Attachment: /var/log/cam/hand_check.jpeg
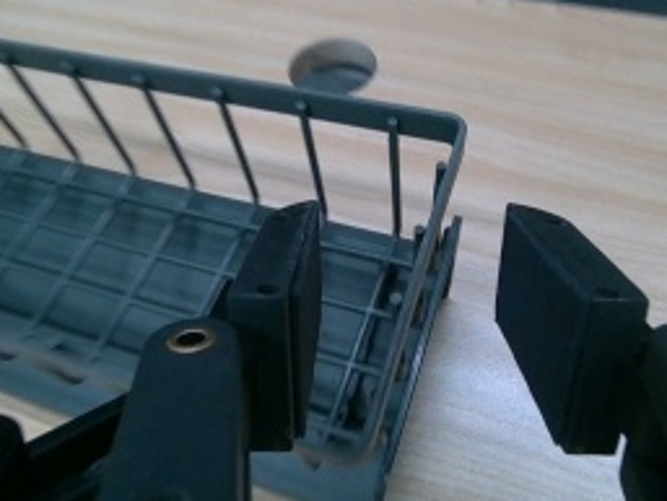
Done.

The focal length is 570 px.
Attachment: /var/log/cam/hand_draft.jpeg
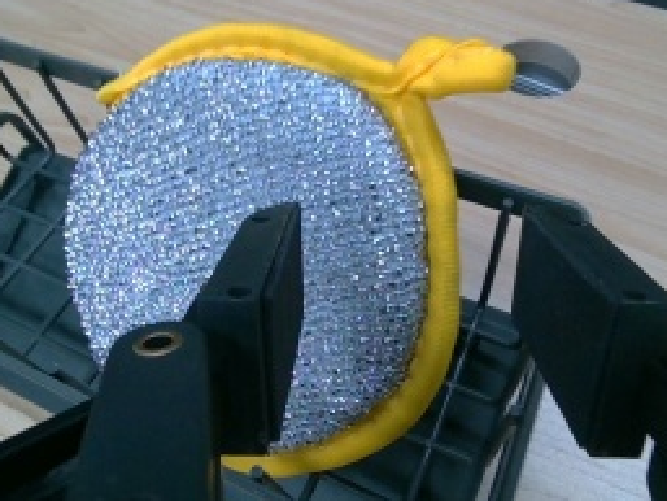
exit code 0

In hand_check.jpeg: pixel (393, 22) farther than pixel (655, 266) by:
10.2 centimetres
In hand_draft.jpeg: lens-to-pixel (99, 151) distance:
15.3 centimetres
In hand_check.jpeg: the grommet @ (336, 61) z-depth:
32.6 centimetres
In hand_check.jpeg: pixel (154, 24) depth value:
35.4 centimetres
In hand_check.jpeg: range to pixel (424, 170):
26.8 centimetres
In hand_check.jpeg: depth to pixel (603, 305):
6.9 centimetres
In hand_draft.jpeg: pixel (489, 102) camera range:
30.0 centimetres
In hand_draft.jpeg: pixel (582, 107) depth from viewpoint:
29.1 centimetres
